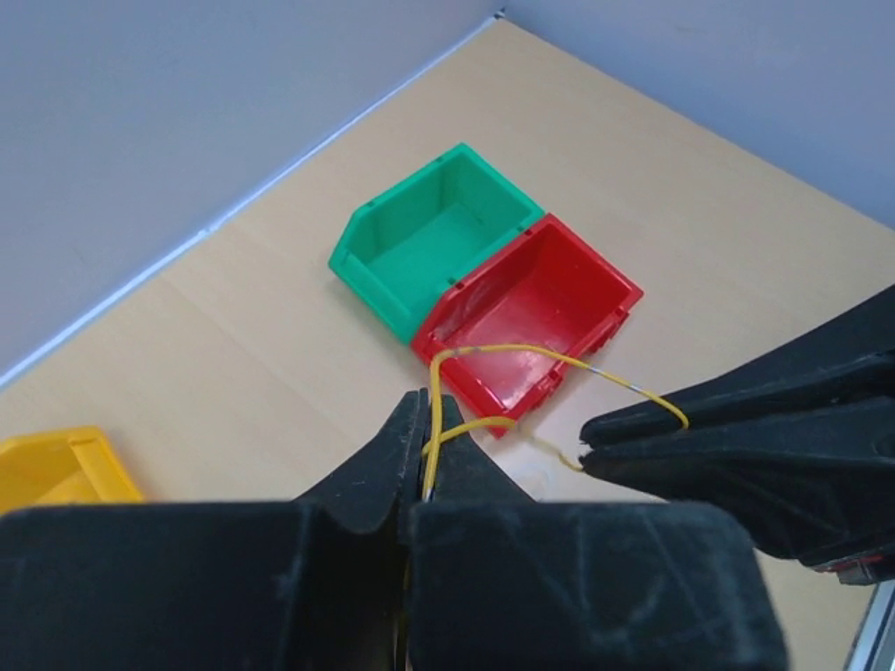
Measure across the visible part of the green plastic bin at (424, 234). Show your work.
True span ~ 18.1 cm
Opposite edges: (360, 297), (495, 171)
Apparent span = sqrt((495 - 360)**2 + (297 - 171)**2) = 185 px
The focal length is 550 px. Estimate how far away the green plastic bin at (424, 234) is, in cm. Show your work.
Depth = focal length * true span / apparent span = 550 * 18.1 / 185 = 53.8 cm
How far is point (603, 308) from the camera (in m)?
0.53
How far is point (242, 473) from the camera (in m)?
0.47
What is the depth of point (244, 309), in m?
0.55
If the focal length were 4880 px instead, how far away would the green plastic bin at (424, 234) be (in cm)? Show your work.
Depth = focal length * true span / apparent span = 4880 * 18.1 / 185 = 477.4 cm
